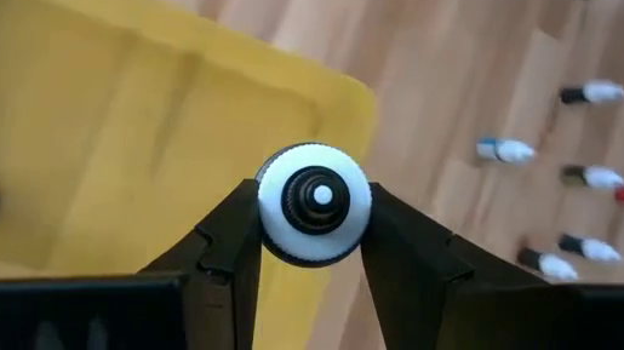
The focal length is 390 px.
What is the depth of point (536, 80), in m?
0.363
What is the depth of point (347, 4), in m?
0.309
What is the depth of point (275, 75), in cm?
29.2
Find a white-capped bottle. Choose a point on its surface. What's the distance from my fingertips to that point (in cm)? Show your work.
Where the fingertips would meet: at (321, 204), depth ≈ 11.0 cm
White-capped bottle: at (507, 150), depth ≈ 31.4 cm
Forward = object depth - fingertip depth = 31.4 - 11.0 = 20.4 cm
Right of the fingertips ≈ 16.8 cm
Down from the fingertips ≈ -0.7 cm
Total distance = √(forward² + right² + down²) = √(20.4² + 16.8² + (-0.7)²) = 26.4 cm
